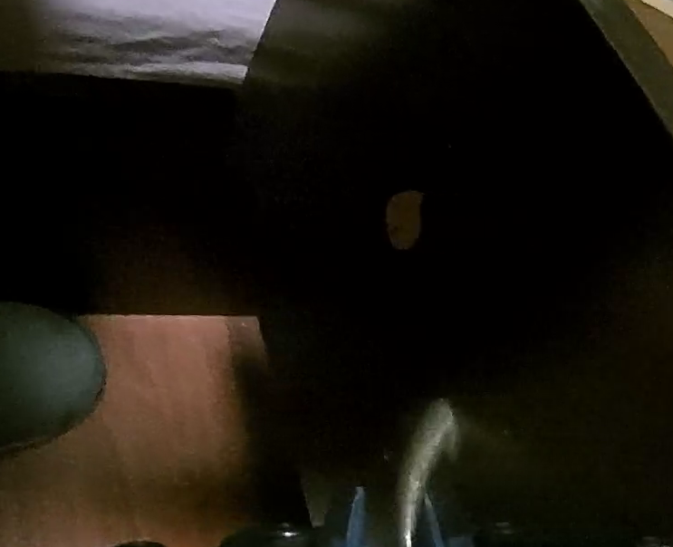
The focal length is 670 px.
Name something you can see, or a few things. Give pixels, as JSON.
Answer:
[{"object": "wooden floor", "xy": [166, 449]}]

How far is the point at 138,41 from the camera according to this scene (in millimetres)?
288

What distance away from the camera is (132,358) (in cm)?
48.6

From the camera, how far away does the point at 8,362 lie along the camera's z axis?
378 millimetres

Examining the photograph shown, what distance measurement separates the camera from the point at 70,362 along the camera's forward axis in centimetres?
40.9

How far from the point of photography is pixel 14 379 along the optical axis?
1.237 ft

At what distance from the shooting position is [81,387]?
0.413 m

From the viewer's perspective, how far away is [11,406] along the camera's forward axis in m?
0.374

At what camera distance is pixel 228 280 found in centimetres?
49.6
